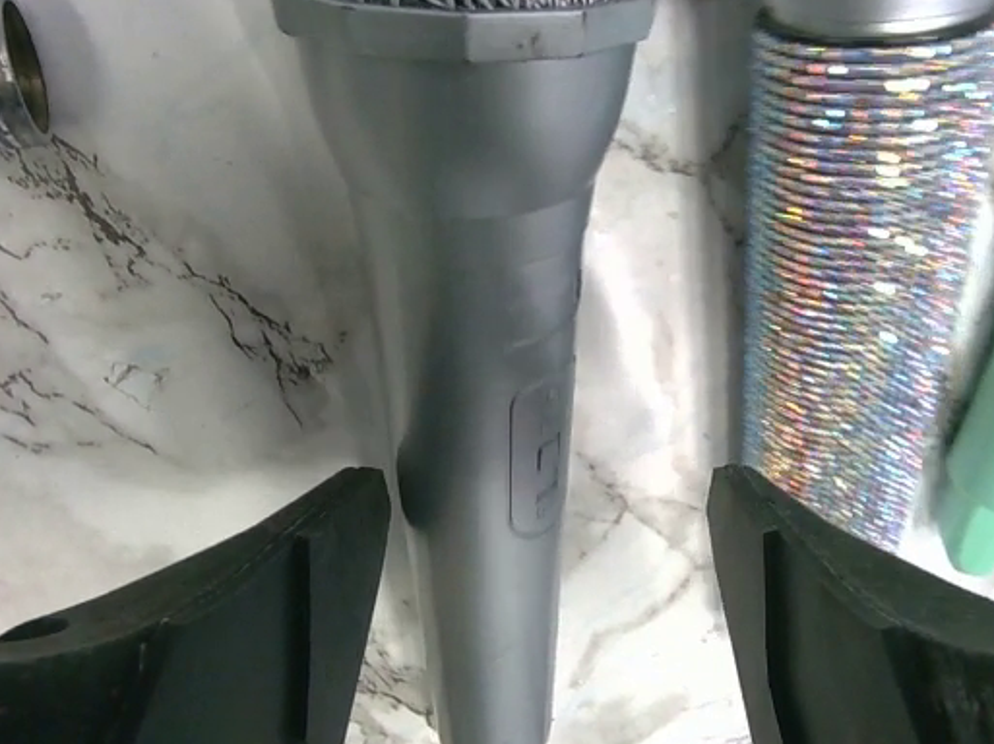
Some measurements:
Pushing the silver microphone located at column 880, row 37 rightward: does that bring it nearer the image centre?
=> no
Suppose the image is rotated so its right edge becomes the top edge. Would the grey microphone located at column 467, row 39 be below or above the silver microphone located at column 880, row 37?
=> below
